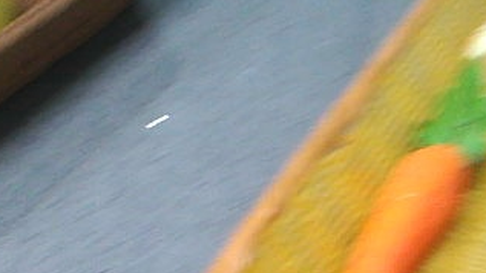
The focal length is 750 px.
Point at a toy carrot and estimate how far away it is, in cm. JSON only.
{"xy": [419, 197], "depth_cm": 39.4}
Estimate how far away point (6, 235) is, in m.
0.45
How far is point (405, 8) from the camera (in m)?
0.63
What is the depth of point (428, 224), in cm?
39.1
